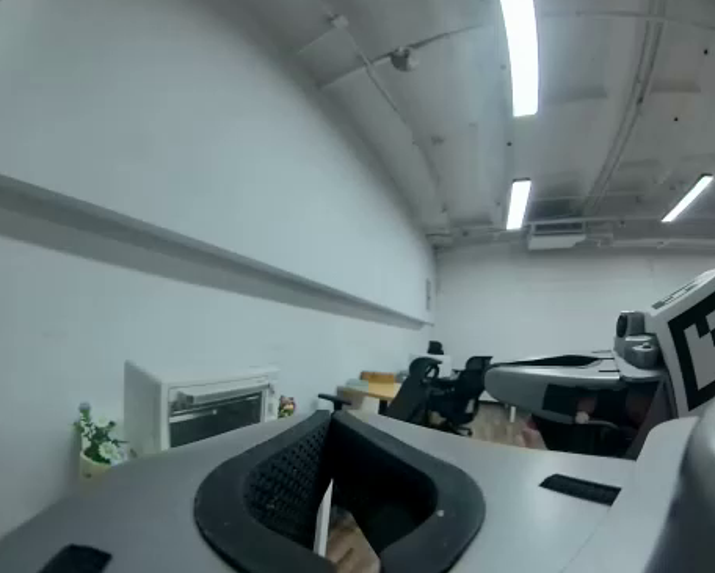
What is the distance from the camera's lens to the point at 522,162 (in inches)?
102.81

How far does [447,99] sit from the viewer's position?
6.464 feet

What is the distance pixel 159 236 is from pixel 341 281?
121.6 cm

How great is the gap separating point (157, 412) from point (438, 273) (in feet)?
16.379

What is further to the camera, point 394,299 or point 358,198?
point 394,299

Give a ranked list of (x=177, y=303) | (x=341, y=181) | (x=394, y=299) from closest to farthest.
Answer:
(x=177, y=303), (x=341, y=181), (x=394, y=299)

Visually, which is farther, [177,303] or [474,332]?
[474,332]

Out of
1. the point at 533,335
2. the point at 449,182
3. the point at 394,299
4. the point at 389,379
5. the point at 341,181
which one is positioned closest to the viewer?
the point at 341,181

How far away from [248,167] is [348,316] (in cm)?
141.3

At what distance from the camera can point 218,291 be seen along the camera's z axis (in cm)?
102.9

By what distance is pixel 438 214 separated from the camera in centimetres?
372.7

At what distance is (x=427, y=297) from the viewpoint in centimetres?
404.1

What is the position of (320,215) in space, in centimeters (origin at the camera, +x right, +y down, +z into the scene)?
(-24.4, -48.4, 157.3)

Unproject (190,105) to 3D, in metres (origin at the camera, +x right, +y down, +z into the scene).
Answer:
(-0.706, -0.825, 0.756)

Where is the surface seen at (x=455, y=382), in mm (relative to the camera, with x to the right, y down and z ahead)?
(1048, 988, 2338)

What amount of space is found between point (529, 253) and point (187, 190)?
5229mm

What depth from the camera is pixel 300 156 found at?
1.424 metres

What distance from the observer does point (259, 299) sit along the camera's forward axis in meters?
1.252

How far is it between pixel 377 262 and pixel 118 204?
203.9 centimetres

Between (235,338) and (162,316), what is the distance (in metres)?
0.392

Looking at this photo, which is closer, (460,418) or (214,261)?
(214,261)

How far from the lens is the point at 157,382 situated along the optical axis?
38.3 cm

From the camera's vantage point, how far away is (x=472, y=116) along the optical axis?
2.133 meters
